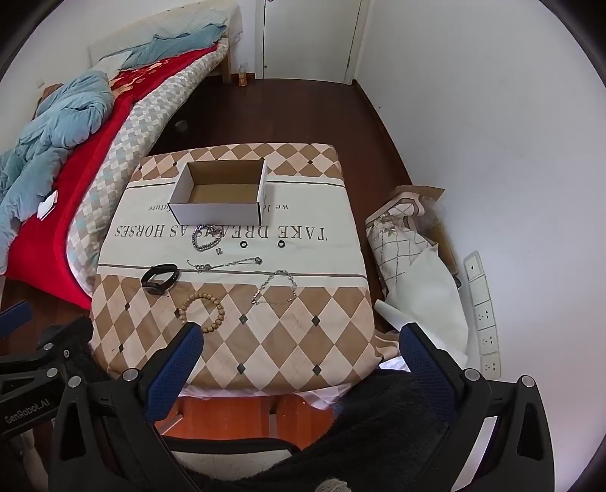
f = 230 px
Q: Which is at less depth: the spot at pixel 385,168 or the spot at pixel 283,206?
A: The spot at pixel 283,206
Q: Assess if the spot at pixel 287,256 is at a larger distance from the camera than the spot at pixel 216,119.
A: Nope
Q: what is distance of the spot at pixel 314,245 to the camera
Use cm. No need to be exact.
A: 45 centimeters
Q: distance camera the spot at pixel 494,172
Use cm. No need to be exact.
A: 53 centimeters
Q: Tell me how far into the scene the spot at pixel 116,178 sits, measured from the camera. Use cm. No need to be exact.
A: 51 centimeters
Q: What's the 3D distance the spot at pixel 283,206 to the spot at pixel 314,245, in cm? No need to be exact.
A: 11 centimeters
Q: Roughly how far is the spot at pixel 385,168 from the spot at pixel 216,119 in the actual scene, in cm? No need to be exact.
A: 119 centimeters
